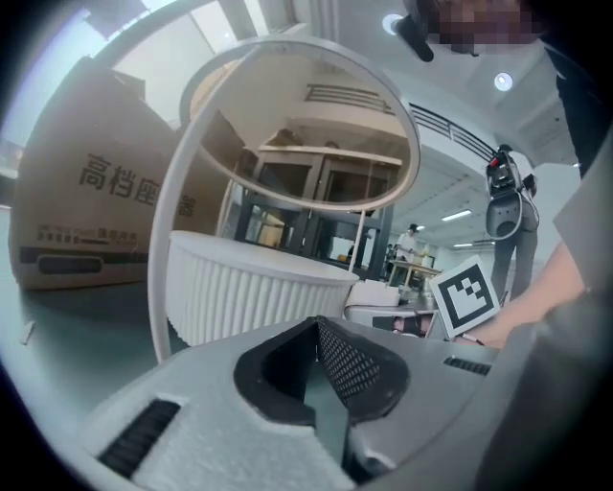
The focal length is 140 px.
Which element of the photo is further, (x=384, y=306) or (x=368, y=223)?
(x=368, y=223)

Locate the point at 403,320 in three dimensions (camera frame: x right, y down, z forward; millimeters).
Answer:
(112, 92, 147)

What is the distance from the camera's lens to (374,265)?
0.633 meters

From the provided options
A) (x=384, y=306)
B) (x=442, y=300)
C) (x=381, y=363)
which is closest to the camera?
(x=381, y=363)

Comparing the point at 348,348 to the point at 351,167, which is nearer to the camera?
the point at 348,348

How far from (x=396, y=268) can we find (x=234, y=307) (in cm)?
334.9

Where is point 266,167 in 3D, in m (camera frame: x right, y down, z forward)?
(-0.265, -0.463, 0.777)

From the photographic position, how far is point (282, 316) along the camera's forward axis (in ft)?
0.531

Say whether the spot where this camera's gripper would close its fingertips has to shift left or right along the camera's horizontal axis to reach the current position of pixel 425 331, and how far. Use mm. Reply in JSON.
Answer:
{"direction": "right", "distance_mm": 123}

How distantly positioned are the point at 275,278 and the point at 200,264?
92mm

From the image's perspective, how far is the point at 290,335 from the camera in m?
0.083

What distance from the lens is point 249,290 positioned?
150mm

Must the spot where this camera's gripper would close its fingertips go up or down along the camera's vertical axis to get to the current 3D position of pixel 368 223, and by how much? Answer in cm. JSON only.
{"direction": "up", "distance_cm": 15.7}

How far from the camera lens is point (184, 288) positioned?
0.490 feet

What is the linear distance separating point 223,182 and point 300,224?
412 mm

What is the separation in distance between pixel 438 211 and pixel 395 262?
2913mm

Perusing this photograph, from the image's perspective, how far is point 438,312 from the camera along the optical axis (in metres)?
0.116

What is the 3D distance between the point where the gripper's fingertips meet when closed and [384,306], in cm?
12.6

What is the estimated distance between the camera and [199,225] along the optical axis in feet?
1.664

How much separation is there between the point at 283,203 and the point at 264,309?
0.641 meters

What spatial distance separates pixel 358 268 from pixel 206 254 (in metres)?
0.611

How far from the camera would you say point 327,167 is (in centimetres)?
70.4

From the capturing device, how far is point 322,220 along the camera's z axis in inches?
27.77

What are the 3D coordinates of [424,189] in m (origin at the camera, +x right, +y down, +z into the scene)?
(3.032, -1.506, 3.167)

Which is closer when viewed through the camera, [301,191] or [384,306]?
[384,306]

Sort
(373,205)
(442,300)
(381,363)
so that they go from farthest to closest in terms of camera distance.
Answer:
(373,205) → (442,300) → (381,363)

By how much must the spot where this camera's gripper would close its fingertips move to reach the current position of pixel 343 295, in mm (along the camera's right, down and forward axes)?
(39, 22, 97)
